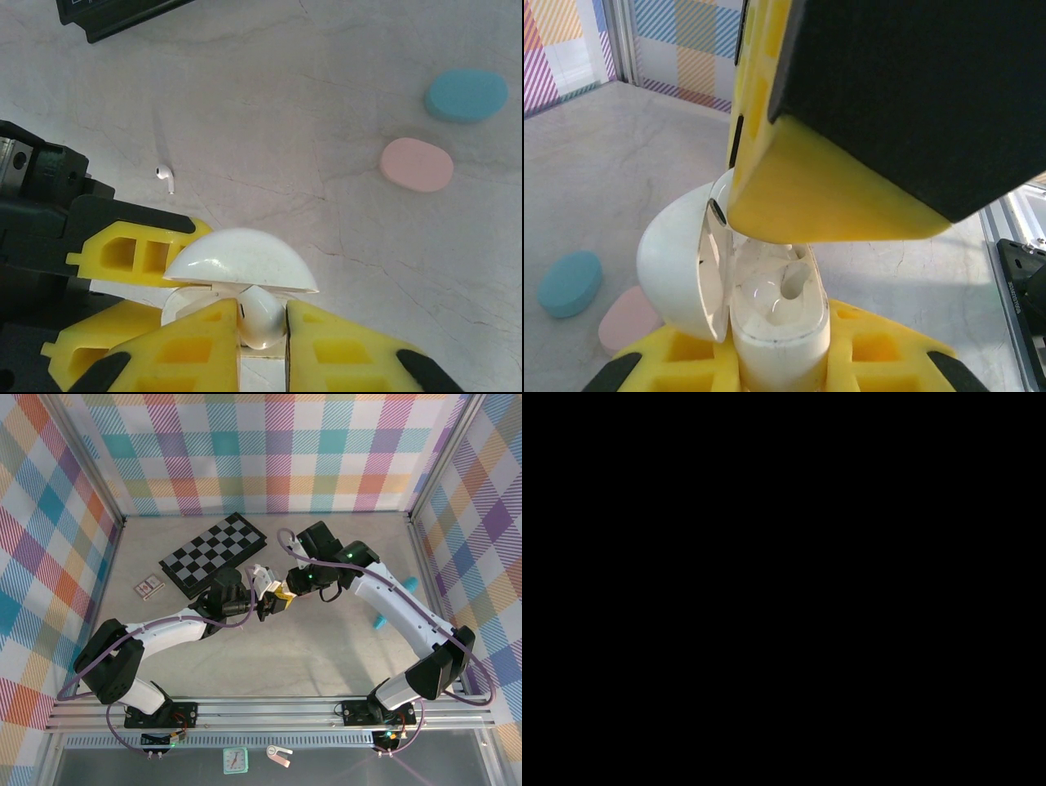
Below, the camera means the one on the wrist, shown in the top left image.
the pink case at (416, 164), width Answer: 1.6 inches
What is the real-world size of the pink case at (416, 164) at its longest? Answer: 2.4 inches
how far away is the teal case at (466, 95) from the lid at (241, 260) Answer: 10.8 inches
Depth-wise, which is further back, the teal case at (466, 95) or the lid at (241, 260)? Answer: The teal case
